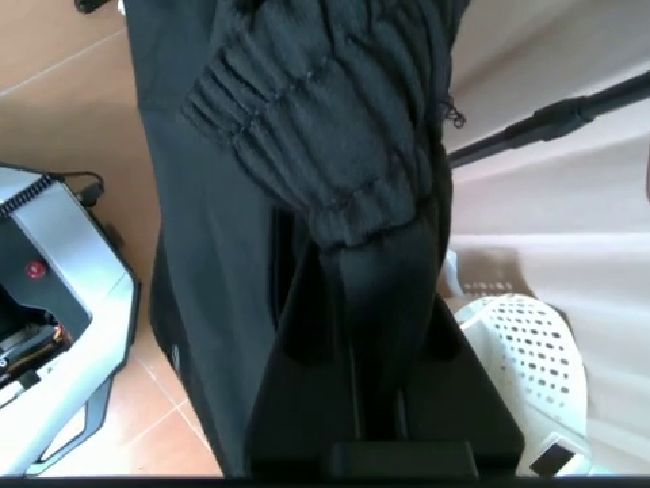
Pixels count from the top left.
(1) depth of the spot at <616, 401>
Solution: About 102.5cm.
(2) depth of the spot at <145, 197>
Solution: About 108.0cm.
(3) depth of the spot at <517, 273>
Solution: About 105.7cm.
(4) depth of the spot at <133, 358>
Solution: About 107.0cm.
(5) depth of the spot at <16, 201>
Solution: About 76.2cm.
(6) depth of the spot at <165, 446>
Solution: About 109.6cm.
